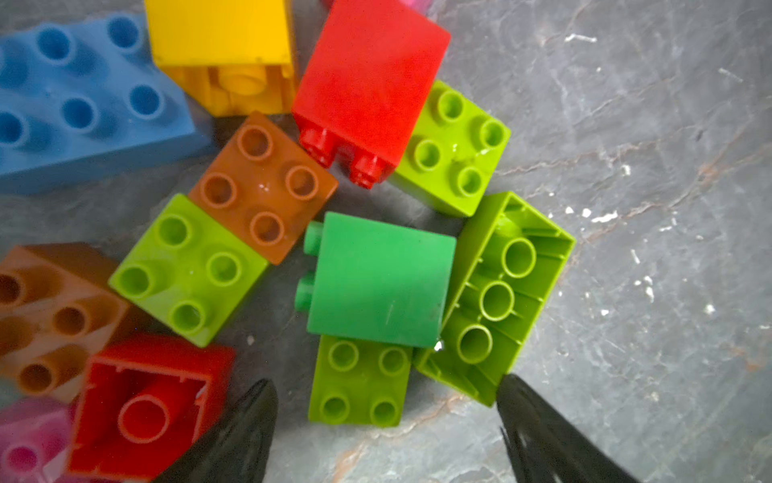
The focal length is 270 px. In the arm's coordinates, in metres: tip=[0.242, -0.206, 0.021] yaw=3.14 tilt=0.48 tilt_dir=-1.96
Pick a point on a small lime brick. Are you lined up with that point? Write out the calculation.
Small lime brick: at (359, 382)
Where the gripper would land: (383, 396)
Offset right in the image: about -0.010 m
Offset up in the image: about 0.009 m
Image right, in the arm's axes = (cos(yaw), sin(yaw)) = (cos(3.14), sin(3.14)) = (-1.000, 0.002)
Image up, in the arm's axes = (-sin(yaw), cos(yaw)) = (-0.002, -1.000)
Move = offset right * image right + offset up * image up = -0.010 * (-1.000, 0.002) + 0.009 * (-0.002, -1.000) = (0.010, -0.009) m
New position = tip + move = (0.242, -0.206) + (0.010, -0.009) = (0.252, -0.215) m
Length of the move = sqrt(0.010^2 + (-0.009)^2) = 0.013 m
Lined up (within 0.02 m)? 0.013 < 0.02, so yes
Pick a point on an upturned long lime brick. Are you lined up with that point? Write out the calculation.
Upturned long lime brick: at (501, 293)
Where the gripper would land: (383, 396)
Offset right in the image: about 0.040 m
Offset up in the image: about 0.034 m
Image right, in the arm's axes = (cos(yaw), sin(yaw)) = (cos(3.14), sin(3.14)) = (-1.000, 0.002)
Image up, in the arm's axes = (-sin(yaw), cos(yaw)) = (-0.002, -1.000)
Move = offset right * image right + offset up * image up = 0.040 * (-1.000, 0.002) + 0.034 * (-0.002, -1.000) = (-0.040, -0.034) m
New position = tip + move = (0.242, -0.206) + (-0.040, -0.034) = (0.202, -0.240) m
Length of the move = sqrt((-0.040)^2 + (-0.034)^2) = 0.052 m
Lined up (within 0.02 m)? 0.052 >= 0.02, so no
